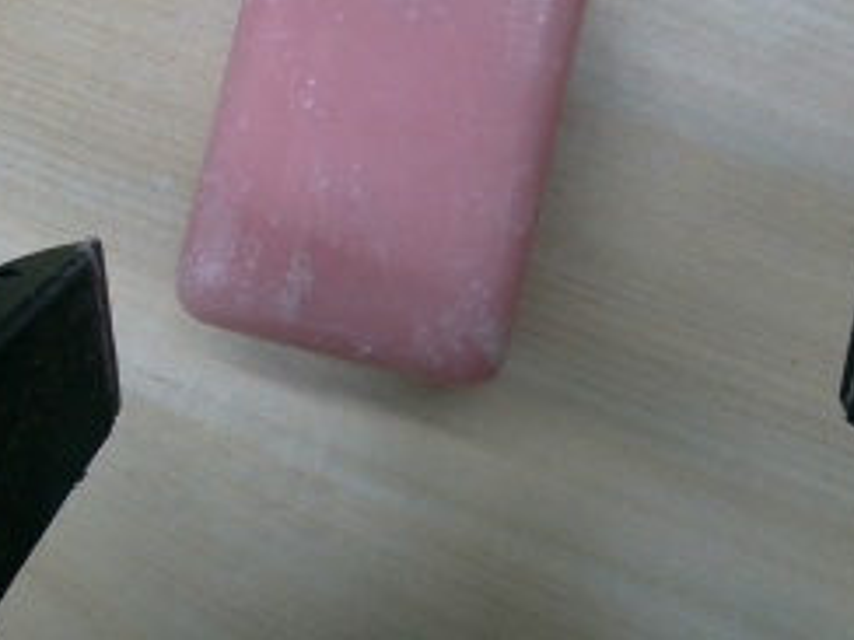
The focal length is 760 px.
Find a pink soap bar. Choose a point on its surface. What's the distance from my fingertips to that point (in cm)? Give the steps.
Where the fingertips would meet: pixel (472, 264), depth ≈ 11.2 cm
Pink soap bar: pixel (411, 19), depth ≈ 11.4 cm
Ahead = object depth − fingertip depth = 11.4 − 11.2 = 0.2 cm
Right of the fingertips ≈ -0.9 cm
Down from the fingertips ≈ -3.7 cm
Straight-line distance = √(ahead² + right² + down²) = √(0.2² + (-0.9)² + (-3.7)²) = 3.8 cm
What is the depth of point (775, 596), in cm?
13.4
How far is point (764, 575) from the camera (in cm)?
13.4
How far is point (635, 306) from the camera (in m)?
0.14
